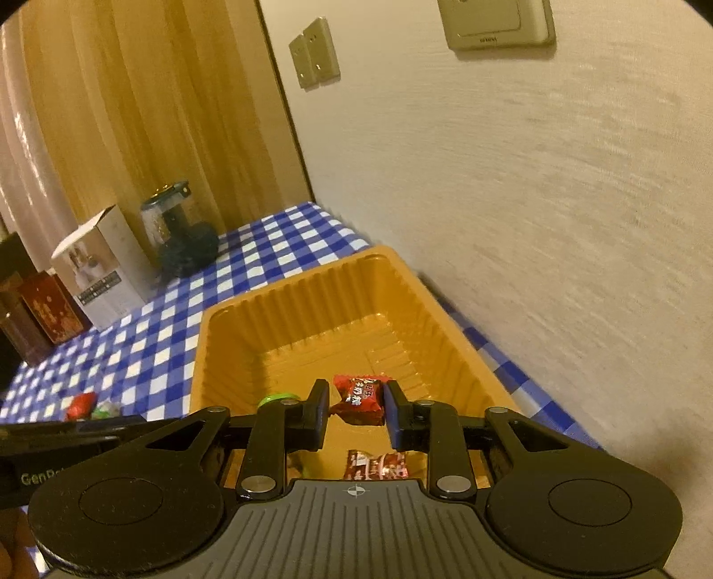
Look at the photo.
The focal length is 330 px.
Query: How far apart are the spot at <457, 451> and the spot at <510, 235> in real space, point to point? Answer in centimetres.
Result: Approximately 19.3 cm
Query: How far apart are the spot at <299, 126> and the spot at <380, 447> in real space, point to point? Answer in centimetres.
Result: Approximately 59.5 cm
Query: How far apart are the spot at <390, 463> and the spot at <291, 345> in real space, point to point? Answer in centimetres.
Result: Approximately 18.5 cm
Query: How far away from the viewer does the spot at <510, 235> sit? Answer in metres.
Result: Approximately 0.218 m
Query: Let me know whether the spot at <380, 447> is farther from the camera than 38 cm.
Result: No
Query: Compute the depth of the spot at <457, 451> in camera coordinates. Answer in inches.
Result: Approximately 2.7 in
